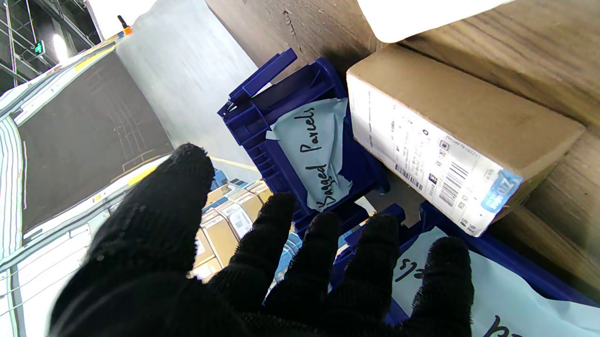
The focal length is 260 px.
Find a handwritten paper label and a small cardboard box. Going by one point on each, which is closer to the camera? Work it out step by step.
Handwritten paper label: pixel (307, 129), depth ≈ 30.4 cm
Small cardboard box: pixel (471, 143), depth ≈ 13.2 cm
Compare the depths: 13.2 < 30.4
Closer: small cardboard box
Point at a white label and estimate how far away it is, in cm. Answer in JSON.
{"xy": [451, 173], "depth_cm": 15.4}
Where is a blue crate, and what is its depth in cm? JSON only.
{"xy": [253, 109], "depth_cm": 28.4}
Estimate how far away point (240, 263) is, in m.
0.114
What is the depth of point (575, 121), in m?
0.121
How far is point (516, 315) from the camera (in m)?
0.176
